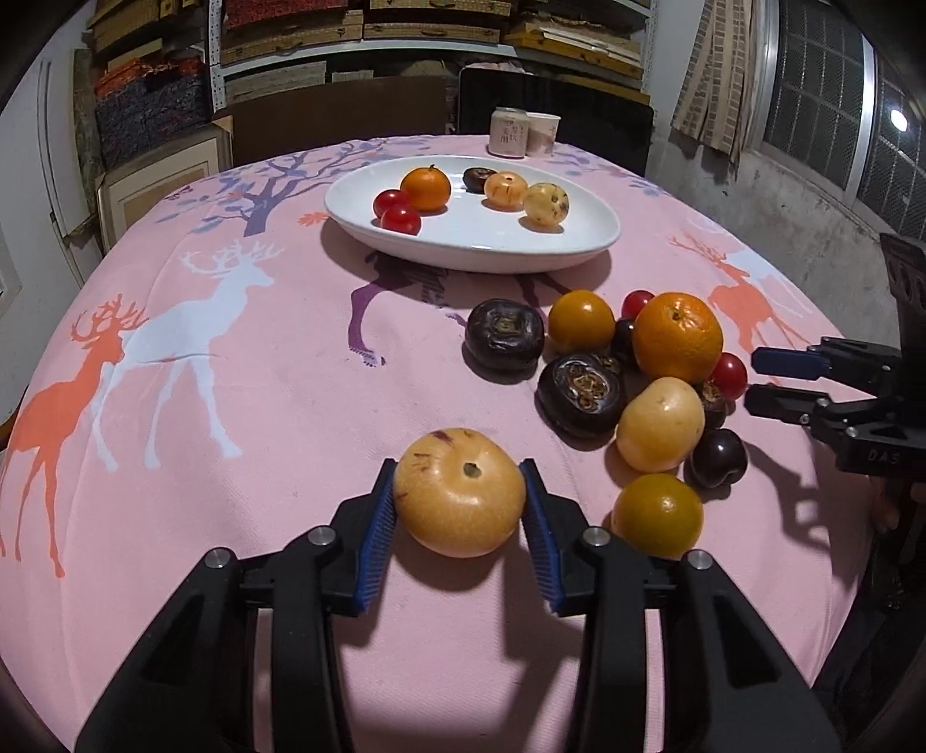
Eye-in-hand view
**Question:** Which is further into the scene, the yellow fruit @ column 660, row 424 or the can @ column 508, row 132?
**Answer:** the can

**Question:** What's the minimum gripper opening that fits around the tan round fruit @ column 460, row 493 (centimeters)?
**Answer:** 4 cm

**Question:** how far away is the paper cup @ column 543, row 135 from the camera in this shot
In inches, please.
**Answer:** 20 in

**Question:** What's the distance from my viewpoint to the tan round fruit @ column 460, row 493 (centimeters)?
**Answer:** 10 cm

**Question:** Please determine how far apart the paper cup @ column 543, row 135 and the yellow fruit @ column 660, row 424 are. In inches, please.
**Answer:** 24 in

